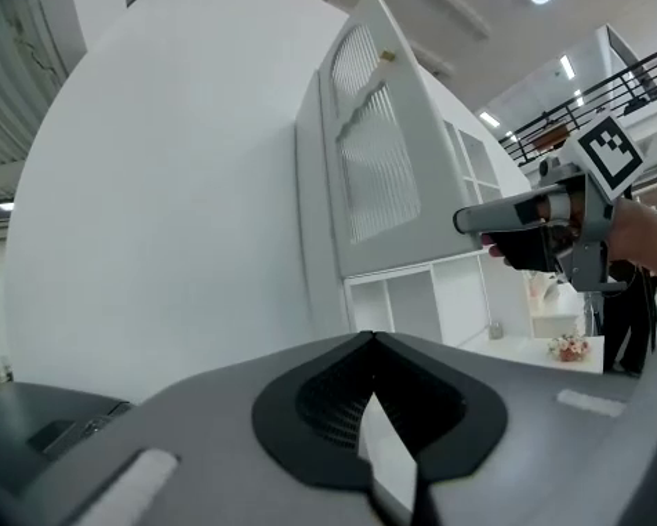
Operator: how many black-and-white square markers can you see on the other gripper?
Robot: just one
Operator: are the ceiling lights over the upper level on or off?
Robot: on
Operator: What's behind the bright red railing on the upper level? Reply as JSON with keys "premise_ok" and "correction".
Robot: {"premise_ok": false, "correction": "the upper-level railing is black, not red"}
Operator: distance between the spot at 305,131 and the spot seen at 374,162? Tell me briefly.
Robot: 385 mm
